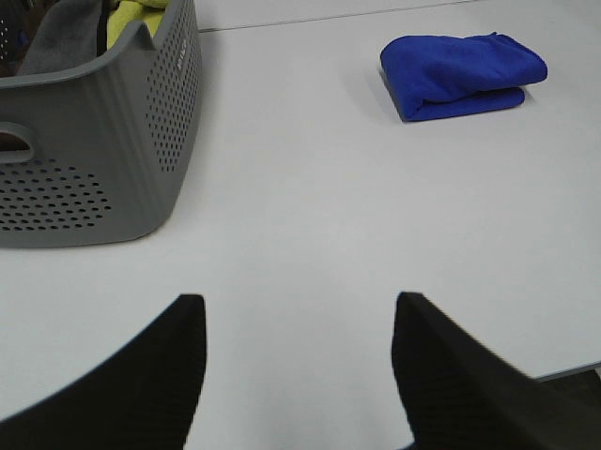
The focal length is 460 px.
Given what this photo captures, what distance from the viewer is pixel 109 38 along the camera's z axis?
452mm

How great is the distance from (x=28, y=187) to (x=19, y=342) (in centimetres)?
12.6

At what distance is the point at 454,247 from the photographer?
0.433 m

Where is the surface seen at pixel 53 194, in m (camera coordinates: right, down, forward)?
(-0.196, -0.008, 0.372)

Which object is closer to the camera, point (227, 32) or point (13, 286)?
point (13, 286)

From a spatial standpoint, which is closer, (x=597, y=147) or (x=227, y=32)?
(x=597, y=147)

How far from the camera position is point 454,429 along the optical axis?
8.2 centimetres

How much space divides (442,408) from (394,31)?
26.34 inches

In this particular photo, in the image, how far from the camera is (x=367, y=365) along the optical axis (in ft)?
1.189

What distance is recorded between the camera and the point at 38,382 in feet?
1.168

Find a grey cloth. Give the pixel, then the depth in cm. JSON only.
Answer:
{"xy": [60, 34], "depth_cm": 45.5}

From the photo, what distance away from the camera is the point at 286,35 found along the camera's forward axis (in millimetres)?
675

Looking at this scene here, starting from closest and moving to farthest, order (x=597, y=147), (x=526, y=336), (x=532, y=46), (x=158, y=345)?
(x=158, y=345) < (x=526, y=336) < (x=597, y=147) < (x=532, y=46)

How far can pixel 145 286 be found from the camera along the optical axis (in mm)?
409

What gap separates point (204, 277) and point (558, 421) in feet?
1.215

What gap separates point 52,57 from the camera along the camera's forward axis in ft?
1.467

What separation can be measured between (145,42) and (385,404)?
0.324m

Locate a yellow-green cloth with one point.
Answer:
[142, 14]

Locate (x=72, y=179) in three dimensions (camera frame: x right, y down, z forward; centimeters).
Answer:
(-17.4, -1.9, 36.1)
